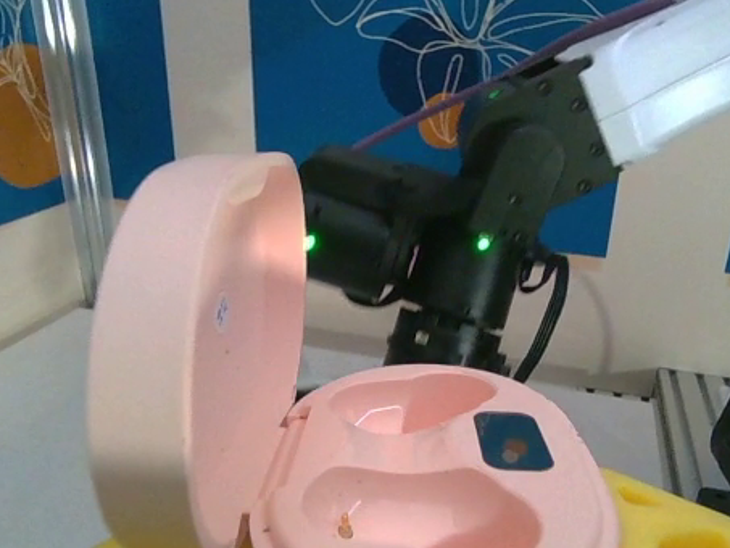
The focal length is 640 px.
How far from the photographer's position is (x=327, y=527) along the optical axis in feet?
0.215

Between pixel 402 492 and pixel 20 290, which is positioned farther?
pixel 20 290

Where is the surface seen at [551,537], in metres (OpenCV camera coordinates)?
(0.017, 0.025, 0.058)

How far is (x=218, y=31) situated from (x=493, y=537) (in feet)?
2.476

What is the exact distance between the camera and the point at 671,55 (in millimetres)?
268

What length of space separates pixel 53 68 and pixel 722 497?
32.84 inches

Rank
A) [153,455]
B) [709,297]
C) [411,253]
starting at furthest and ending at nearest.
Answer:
[709,297] > [411,253] > [153,455]

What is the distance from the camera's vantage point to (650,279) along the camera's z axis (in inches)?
26.29

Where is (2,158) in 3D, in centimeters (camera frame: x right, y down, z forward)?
(-40.4, -12.9, 74.6)

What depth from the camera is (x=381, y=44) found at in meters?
0.678

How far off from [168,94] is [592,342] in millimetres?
582

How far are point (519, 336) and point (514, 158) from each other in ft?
1.638

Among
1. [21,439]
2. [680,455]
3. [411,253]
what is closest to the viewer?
[411,253]

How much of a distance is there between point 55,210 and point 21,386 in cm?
25.1

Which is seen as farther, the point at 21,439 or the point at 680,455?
the point at 21,439

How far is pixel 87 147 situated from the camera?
2.711 ft

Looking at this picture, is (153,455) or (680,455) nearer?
(153,455)

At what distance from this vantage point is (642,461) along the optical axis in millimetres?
549

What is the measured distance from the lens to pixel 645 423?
0.604m

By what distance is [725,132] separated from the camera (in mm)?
593

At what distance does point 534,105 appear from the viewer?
0.276 m

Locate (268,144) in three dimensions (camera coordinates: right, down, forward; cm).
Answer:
(-11.2, -15.2, 75.6)

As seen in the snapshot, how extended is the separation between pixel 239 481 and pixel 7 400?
2.221 feet
